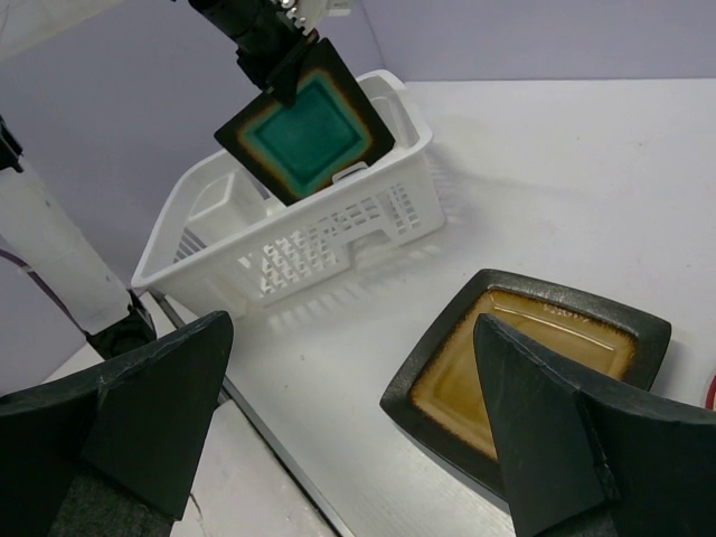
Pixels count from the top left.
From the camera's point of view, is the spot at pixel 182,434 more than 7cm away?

yes

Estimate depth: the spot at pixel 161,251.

around 63.2cm

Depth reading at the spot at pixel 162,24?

around 72.3cm

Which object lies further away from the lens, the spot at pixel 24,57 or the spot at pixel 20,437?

the spot at pixel 24,57

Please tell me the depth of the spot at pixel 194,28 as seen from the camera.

around 75.4cm

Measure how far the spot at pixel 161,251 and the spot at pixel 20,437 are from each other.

around 62.6cm

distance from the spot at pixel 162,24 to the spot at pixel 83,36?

around 12.3cm

